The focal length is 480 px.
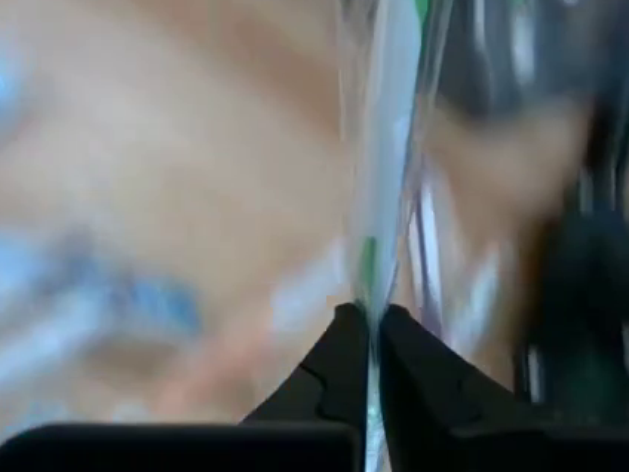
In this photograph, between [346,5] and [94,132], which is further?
[346,5]

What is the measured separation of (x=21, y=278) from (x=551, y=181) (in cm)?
27.0

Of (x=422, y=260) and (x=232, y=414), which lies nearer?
(x=232, y=414)

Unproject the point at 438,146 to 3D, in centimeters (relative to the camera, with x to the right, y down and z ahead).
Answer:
(6.5, -4.7, 25.3)

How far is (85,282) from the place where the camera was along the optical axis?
6.90 inches

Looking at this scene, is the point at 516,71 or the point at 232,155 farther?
the point at 516,71

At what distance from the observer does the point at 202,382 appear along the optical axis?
7.32 inches

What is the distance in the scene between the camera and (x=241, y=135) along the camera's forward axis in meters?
0.21

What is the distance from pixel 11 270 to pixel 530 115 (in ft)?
0.89

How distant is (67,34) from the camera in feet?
0.63

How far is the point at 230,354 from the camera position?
0.19m

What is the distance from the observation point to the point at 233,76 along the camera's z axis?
216mm

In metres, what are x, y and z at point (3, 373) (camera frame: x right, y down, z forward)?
(-0.103, 0.045, 0.160)

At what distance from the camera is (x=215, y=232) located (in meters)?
0.20

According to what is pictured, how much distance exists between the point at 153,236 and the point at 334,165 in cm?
8.8

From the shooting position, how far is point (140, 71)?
201 mm

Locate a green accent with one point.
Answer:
(367,263)

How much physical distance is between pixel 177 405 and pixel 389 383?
12.2 cm
